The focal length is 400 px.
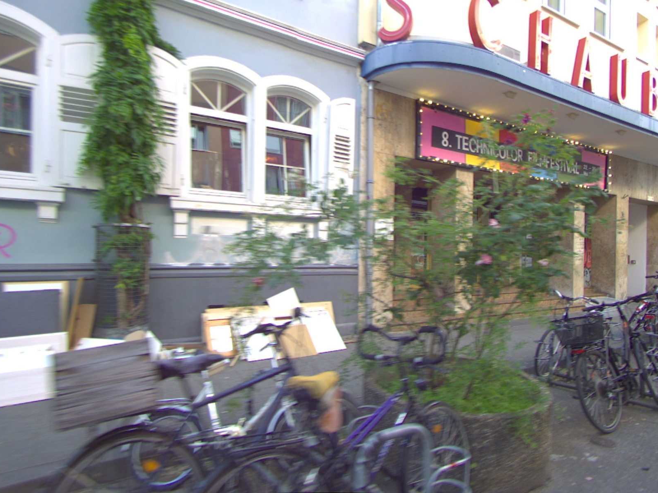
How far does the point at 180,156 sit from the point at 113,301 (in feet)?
6.27

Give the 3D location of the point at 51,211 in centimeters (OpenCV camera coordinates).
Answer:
(-311, -37, 452)

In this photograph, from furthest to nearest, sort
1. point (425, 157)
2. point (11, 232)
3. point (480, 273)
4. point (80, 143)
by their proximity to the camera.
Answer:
point (425, 157) > point (80, 143) > point (11, 232) > point (480, 273)

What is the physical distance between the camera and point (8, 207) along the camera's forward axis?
4333mm

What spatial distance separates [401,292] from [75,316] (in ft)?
12.1

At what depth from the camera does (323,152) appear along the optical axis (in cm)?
638

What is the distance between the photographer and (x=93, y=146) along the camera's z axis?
469 centimetres

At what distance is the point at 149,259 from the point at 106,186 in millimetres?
1031

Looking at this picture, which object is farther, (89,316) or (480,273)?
(89,316)

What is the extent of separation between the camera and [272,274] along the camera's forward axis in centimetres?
239

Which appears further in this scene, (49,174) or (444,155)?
(444,155)

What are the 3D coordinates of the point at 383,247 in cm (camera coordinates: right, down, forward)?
(35, 1, 263)

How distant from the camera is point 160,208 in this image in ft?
16.9

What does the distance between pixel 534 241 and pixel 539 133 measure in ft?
4.05

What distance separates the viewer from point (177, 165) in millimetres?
5139

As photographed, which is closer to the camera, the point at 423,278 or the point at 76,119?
the point at 423,278

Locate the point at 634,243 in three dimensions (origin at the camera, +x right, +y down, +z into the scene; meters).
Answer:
(10.18, -0.08, 13.56)

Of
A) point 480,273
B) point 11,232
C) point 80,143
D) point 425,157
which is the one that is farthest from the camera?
point 425,157

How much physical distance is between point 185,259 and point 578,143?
448 cm

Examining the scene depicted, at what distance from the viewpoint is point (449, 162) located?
7.85 metres

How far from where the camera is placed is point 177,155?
513cm

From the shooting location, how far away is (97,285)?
4.67m

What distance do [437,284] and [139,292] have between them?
359cm
